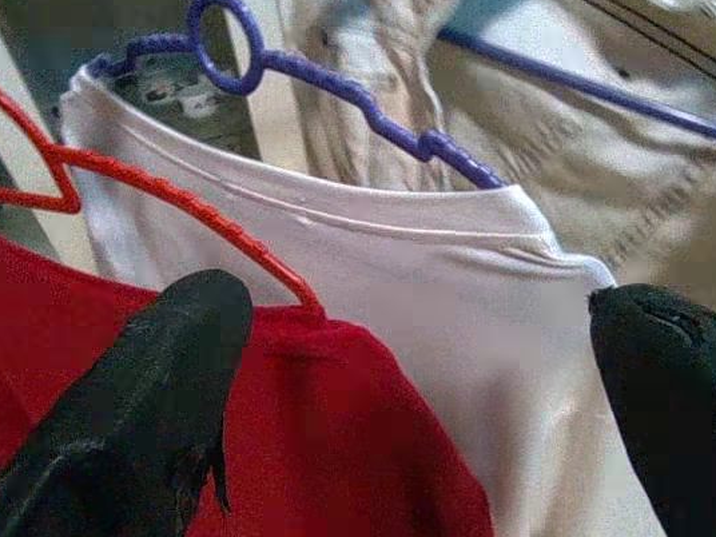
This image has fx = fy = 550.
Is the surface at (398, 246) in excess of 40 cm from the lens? no
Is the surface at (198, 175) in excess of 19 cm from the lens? yes
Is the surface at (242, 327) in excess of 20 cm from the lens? no
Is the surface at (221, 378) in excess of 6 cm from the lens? yes
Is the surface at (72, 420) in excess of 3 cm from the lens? yes
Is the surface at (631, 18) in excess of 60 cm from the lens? no
